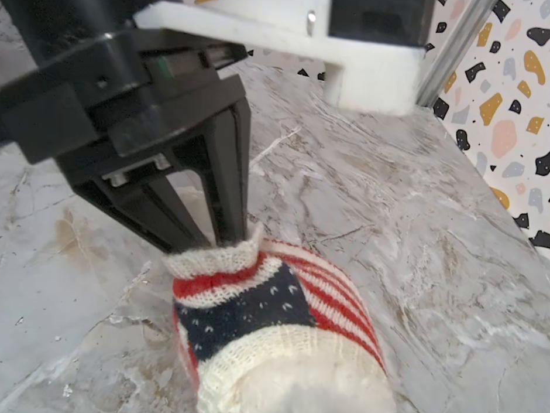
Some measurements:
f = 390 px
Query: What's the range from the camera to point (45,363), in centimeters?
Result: Somewhere near 25.6 cm.
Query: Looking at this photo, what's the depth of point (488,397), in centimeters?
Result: That's 34.6 cm.
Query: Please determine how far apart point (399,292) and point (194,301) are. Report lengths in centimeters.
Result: Estimated: 28.3 cm.
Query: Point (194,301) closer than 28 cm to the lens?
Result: yes
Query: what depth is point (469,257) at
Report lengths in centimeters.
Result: Its depth is about 48.7 cm.
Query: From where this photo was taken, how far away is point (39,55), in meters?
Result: About 0.136 m from the camera.
